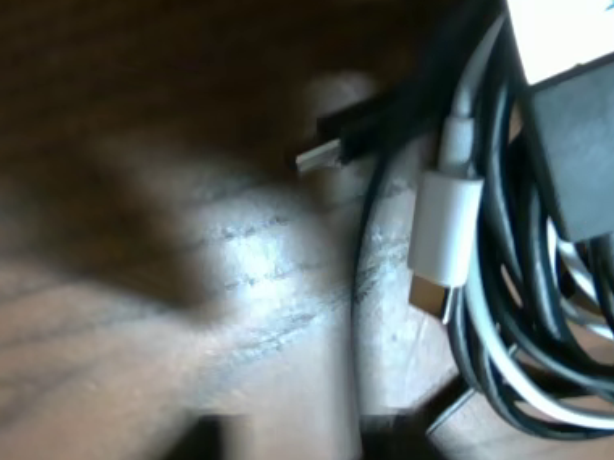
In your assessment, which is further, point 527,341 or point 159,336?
point 159,336

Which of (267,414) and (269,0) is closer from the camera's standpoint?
(269,0)

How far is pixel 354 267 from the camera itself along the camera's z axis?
107 mm

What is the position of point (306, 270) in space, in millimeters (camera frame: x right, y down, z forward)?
(0, 8, 105)

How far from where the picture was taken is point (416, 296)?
0.287 ft

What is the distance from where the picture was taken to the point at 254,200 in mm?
96

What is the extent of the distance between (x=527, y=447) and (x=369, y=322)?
0.249ft

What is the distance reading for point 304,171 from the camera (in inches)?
3.72

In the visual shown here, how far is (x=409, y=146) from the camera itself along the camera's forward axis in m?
0.095

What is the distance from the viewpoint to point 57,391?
11.1 cm

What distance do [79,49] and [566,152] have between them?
0.069 metres

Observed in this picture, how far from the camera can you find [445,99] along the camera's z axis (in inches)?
3.12

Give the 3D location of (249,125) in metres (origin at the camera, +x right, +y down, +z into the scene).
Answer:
(-0.010, -0.017, 0.089)

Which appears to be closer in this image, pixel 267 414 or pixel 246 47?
pixel 246 47

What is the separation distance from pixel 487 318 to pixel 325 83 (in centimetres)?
4.7

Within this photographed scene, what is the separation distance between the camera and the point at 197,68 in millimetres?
83

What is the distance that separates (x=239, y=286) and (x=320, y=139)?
34 millimetres

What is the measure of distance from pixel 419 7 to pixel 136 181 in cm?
5.4

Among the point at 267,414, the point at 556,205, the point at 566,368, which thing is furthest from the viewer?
the point at 267,414

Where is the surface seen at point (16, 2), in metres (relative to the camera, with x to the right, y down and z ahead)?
(-0.041, -0.032, 0.075)

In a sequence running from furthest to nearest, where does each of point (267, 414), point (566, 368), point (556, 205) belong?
point (267, 414), point (566, 368), point (556, 205)

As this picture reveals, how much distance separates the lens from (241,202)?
0.314 feet

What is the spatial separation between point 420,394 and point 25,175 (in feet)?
0.331
